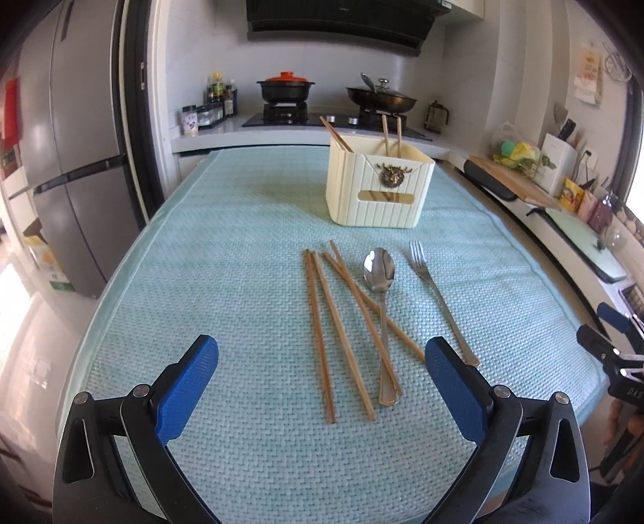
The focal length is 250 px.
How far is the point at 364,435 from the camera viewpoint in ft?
0.554

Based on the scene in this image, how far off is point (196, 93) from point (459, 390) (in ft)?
4.037

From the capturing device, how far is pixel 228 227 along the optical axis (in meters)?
0.383

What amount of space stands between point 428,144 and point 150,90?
0.986 metres

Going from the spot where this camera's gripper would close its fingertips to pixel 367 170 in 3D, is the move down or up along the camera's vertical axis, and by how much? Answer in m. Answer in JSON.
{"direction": "up", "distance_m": 0.175}

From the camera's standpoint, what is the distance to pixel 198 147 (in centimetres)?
70.8

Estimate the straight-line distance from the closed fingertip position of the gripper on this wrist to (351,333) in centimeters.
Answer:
13.0

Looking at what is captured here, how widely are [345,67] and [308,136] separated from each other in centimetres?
69.5

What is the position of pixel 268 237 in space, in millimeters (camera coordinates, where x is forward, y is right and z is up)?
(369, -78, 44)

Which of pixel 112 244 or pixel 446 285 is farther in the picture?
pixel 112 244

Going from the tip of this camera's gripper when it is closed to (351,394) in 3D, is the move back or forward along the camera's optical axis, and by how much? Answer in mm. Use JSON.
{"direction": "forward", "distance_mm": 68}

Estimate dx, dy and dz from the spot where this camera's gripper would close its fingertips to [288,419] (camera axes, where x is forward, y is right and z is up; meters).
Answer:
(0.047, -0.026, -0.092)

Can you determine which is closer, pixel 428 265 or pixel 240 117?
pixel 428 265

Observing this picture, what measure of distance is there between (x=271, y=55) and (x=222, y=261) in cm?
123.4

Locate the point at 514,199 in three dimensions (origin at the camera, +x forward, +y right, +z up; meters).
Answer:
(0.498, 0.522, 0.180)

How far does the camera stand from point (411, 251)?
14.11 inches

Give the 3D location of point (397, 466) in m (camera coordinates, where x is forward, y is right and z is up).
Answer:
(0.146, 0.063, -0.161)

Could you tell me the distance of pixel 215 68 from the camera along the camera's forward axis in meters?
0.908

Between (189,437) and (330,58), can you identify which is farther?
(330,58)

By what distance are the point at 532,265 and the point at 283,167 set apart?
2.046 feet

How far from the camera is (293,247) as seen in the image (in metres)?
0.354

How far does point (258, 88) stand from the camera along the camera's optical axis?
1029mm

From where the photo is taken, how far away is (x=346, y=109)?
115.8 cm

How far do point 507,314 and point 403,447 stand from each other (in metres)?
0.245

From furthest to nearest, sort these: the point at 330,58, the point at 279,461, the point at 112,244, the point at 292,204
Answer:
the point at 330,58
the point at 112,244
the point at 292,204
the point at 279,461

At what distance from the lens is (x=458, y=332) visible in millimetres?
253

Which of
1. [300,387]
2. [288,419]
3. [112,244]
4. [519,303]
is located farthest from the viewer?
[112,244]
